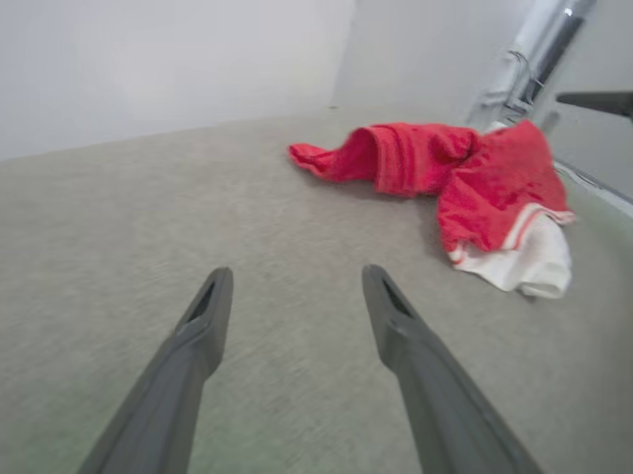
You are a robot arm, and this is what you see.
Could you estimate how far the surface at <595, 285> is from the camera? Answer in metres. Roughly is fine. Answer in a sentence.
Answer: Relative to the camera, the surface at <595, 285> sits at a depth of 0.27m.
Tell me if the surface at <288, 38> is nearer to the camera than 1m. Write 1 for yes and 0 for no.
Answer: 1
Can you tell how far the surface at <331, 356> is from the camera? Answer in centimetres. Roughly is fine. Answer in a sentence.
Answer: The surface at <331, 356> lies at roughly 17cm from the camera.
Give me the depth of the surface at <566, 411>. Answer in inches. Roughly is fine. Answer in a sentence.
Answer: From the viewpoint of this photo, the surface at <566, 411> is 7in away.
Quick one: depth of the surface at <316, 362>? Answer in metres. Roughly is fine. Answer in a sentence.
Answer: The surface at <316, 362> is at a depth of 0.16m.
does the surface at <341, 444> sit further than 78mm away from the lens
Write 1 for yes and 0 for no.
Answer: 1
